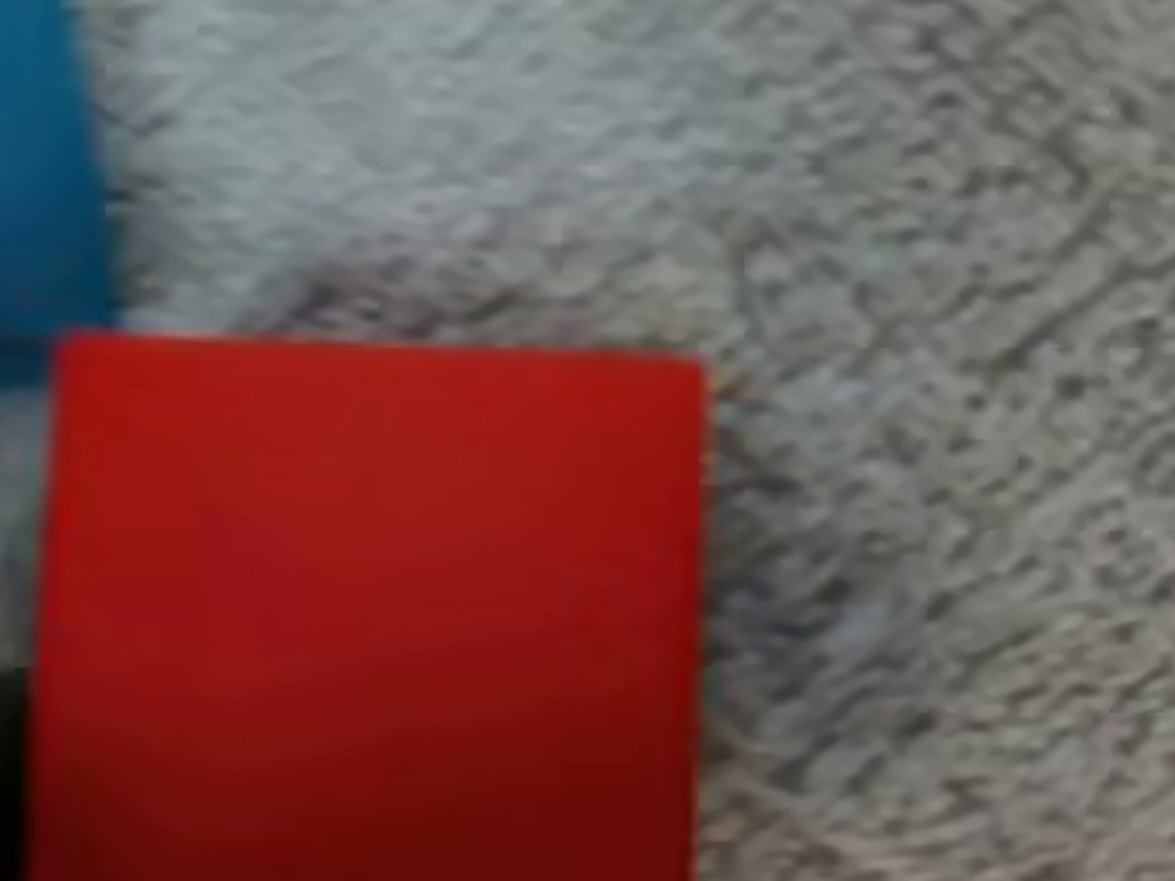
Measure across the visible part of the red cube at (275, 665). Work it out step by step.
Real size ~ 3.7 cm
Opposite edges: (37, 659), (696, 677)
Size in the image = sqrt((696 - 37)**2 + (677 - 659)**2) = 659 px
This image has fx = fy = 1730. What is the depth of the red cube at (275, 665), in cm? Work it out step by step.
Distance from the camera = focal length * real size / size in the image = 1730 * 3.7 / 659 = 9.7 cm
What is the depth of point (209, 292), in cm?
13.9
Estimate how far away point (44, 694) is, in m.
0.093
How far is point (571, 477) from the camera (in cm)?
10.2
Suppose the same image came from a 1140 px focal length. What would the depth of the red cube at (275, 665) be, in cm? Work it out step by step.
Distance from the camera = focal length * real size / size in the image = 1140 * 3.7 / 659 = 6.4 cm
